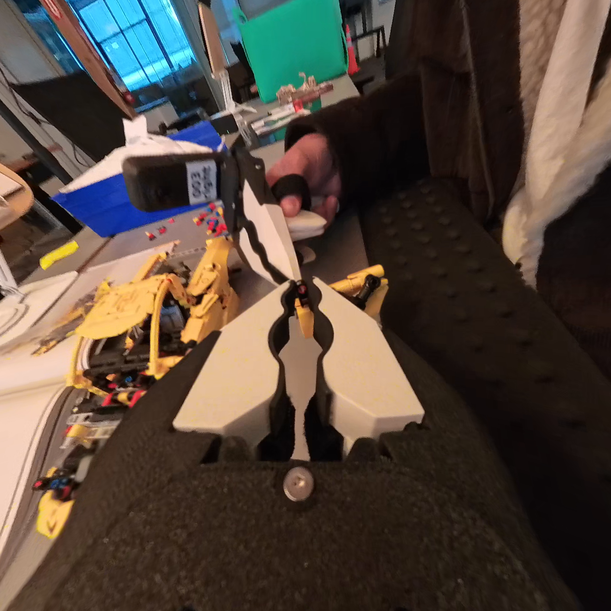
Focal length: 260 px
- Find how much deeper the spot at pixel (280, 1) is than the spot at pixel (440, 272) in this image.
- 459.2 centimeters
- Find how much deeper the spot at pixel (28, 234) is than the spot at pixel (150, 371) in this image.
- 281.9 centimeters
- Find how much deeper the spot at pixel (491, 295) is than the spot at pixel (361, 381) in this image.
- 9.4 centimeters
